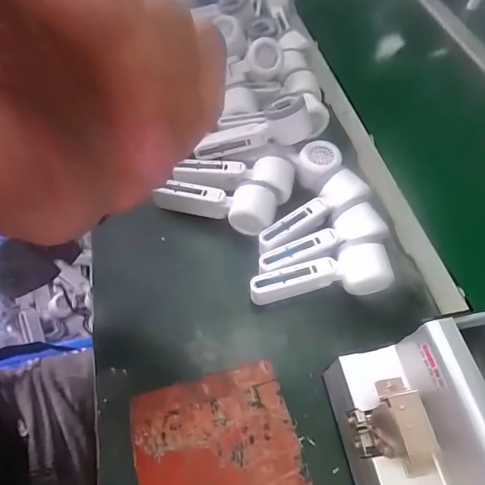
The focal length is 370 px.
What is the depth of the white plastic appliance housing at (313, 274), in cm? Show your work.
Opposite edges: (250, 297), (390, 262)
True size ≈ 17.3 cm
Size in pixels = √((390 - 250)² + (297 - 262)²) = 144 px
Depth = focal length × true size / size in pixels = 370 × 17.3 / 144 = 44.5 cm
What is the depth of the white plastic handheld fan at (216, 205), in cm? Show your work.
Opposite edges: (157, 188), (271, 224)
True size ≈ 15.7 cm
Size in pixels = √((271 - 157)² + (224 - 188)²) = 120 px
Depth = focal length × true size / size in pixels = 370 × 15.7 / 120 = 48.4 cm
